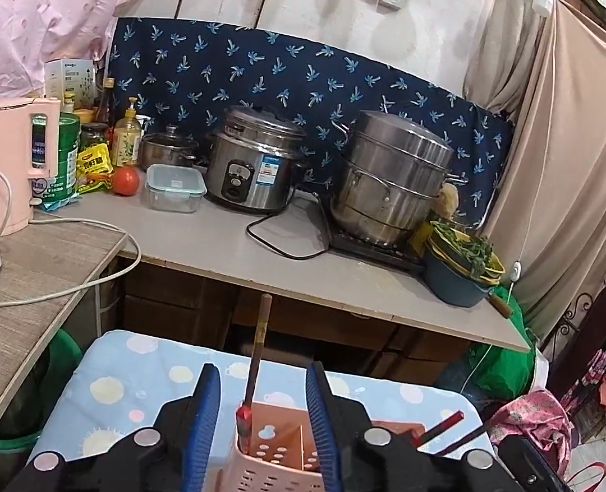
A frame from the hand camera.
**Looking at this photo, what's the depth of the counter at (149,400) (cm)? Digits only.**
38

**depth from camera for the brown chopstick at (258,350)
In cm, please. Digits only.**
26

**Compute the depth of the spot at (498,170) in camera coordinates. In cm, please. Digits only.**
111

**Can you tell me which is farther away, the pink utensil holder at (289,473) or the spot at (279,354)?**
spot at (279,354)

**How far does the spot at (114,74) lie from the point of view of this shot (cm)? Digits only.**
96

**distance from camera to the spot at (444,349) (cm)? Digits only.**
93

